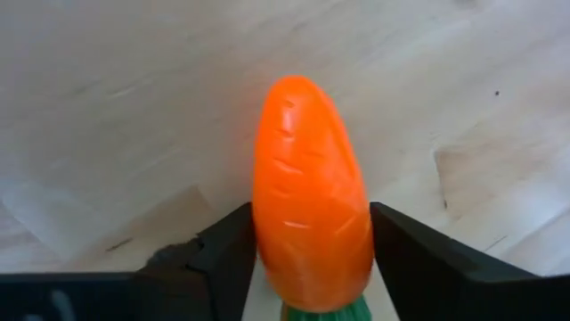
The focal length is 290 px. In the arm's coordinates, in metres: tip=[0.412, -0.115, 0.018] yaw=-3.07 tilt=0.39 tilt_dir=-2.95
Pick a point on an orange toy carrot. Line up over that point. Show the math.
Orange toy carrot: at (308, 205)
Spot straight below the gripper: (314, 213)
Gap right in the image ~ -0.012 m
Gap up in the image ~ 0.014 m
Image right, in the arm's axes = (cos(yaw), sin(yaw)) = (cos(-3.07), sin(-3.07)) = (-0.997, -0.072)
Image up, in the arm's axes = (-sin(yaw), cos(yaw)) = (0.072, -0.997)
Move = gap right * image right + gap up * image up = -0.012 * (-0.997, -0.072) + 0.014 * (0.072, -0.997) = (0.013, -0.013) m
Goal = tip + move = (0.412, -0.115) + (0.013, -0.013) = (0.425, -0.128) m
Length of the move = sqrt(0.013**2 + (-0.013)**2) = 0.018 m
Lined up before the move (within 0.02 m)? 0.018 < 0.02, so yes
